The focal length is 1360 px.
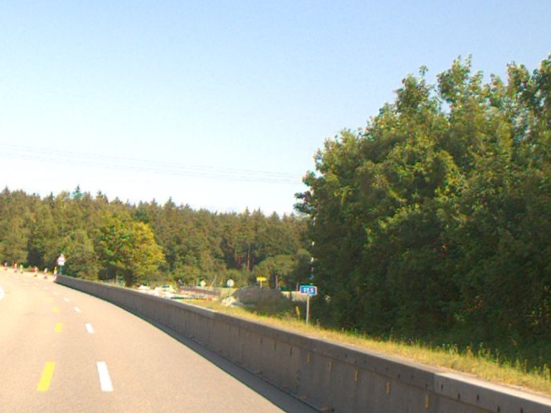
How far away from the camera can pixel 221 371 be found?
21.6 meters

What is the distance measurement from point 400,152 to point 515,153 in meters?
8.97

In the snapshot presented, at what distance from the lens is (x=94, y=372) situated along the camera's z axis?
2093 centimetres

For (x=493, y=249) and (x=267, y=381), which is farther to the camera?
(x=493, y=249)

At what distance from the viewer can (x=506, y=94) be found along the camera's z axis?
47.4 metres

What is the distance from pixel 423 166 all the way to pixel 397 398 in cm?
3513

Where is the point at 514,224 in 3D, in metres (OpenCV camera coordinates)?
(6.72, 0.52, 39.65)

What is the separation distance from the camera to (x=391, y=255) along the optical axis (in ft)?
175

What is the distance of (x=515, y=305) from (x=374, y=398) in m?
24.7

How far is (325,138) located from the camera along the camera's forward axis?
218 feet

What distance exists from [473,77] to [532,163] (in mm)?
12116

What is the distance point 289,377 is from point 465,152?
29.9m

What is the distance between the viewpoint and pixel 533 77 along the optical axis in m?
42.3

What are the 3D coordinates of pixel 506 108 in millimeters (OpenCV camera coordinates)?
(7814, -3167, 47829)

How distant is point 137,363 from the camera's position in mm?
23239

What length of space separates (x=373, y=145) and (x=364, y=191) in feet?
10.1

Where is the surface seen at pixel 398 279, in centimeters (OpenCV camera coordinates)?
(463, 265, 5243)

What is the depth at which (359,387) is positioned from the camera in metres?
14.5

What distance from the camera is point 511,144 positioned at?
41955mm
